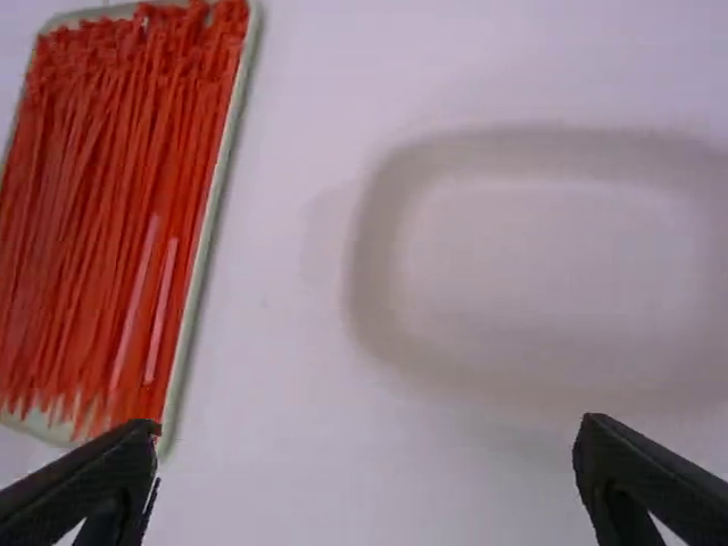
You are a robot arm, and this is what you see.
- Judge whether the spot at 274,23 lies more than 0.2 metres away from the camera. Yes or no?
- yes
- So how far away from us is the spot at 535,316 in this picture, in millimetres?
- approx. 234 millimetres
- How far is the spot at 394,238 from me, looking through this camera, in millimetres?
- approx. 270 millimetres
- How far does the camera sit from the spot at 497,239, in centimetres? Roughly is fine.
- approx. 25 centimetres
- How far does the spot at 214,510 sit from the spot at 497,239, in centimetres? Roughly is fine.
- approx. 25 centimetres
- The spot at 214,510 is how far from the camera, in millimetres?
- approx. 288 millimetres
